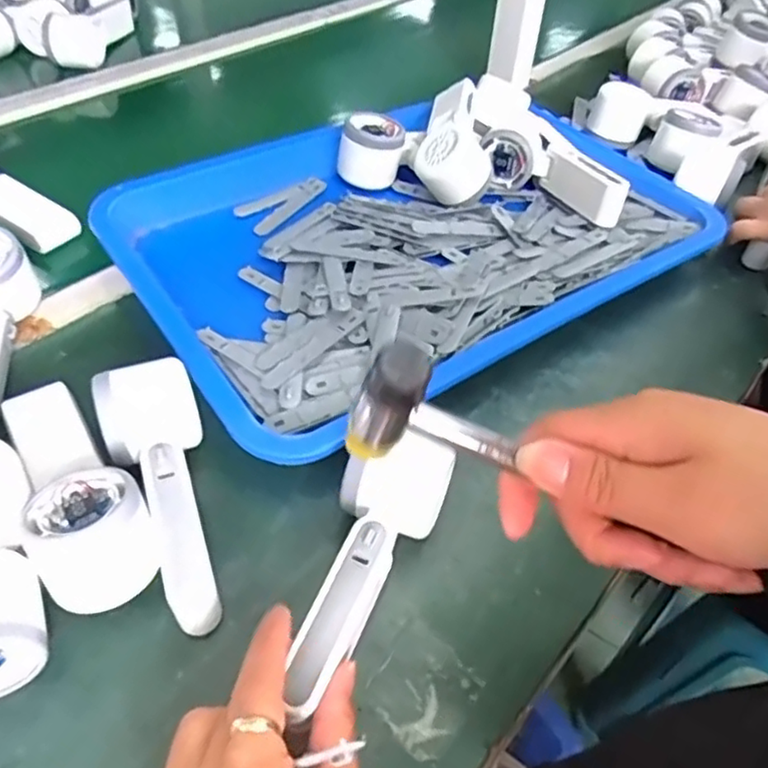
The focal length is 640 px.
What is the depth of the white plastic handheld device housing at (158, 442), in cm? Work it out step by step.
Endpoints: (134, 364), (203, 637)
Actual span ≈ 15.9 cm
Span in pixels = sqrt((203 - 134)^2 + (637 - 364)^2) = 282 px
Distance = focal length * actual span / span in pixels = 640 * 15.9 / 282 = 36.1 cm
